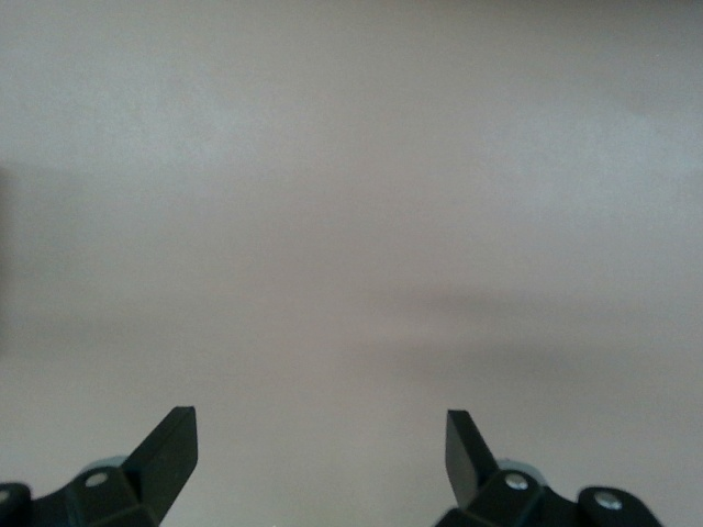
Measured in 3D, the distance from the spot at (54, 114) to the spot at (514, 270) is 60.1cm.
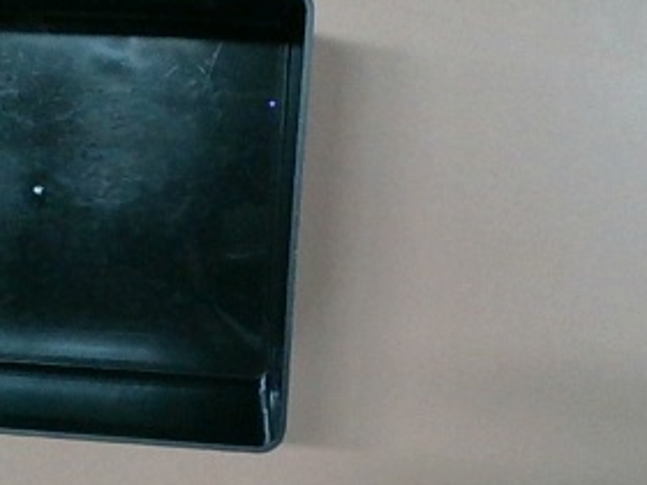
Measured in 3D, the distance from the spot at (146, 77) to the spot at (340, 45) is 11.7cm.
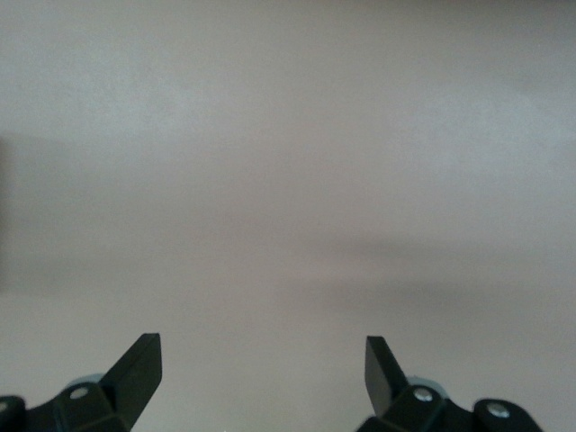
Measured in 3D, the distance from the spot at (180, 174) to the spot at (386, 400) is 47.4cm.
